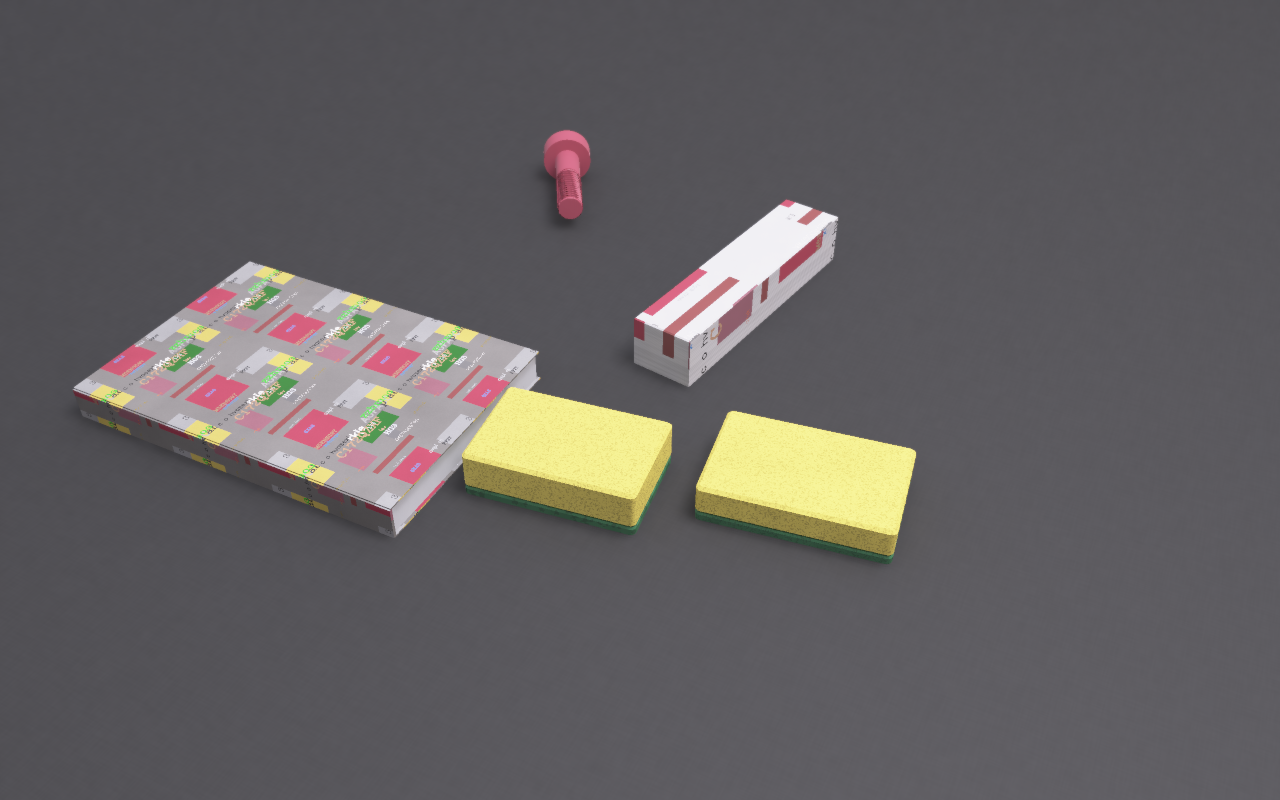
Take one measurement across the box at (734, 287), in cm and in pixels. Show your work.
Real span ≈ 5.6 cm
Endpoints: (709, 260), (763, 320)
Span in pixels = √((763 - 709)² + (320 - 260)²) = 81 px
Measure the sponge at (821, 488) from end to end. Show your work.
Real span ≈ 11.2 cm
Endpoints: (706, 462), (903, 507)
Span in pixels = √((903 - 706)² + (507 - 462)²) = 202 px
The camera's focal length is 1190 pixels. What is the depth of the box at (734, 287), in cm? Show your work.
Distance from the camera = focal length · real span / span in pixels = 1190 · 5.6 / 81 = 82.3 cm
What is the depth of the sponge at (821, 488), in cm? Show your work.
Distance from the camera = focal length · real span / span in pixels = 1190 · 11.2 / 202 = 66.0 cm
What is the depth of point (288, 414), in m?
0.71
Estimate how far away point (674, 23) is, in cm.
125.1
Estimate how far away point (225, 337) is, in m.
0.78
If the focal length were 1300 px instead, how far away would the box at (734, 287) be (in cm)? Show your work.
Distance from the camera = focal length · real span / span in pixels = 1300 · 5.6 / 81 = 89.9 cm
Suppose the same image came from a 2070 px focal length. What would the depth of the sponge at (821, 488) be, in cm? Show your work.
Distance from the camera = focal length · real span / span in pixels = 2070 · 11.2 / 202 = 114.8 cm
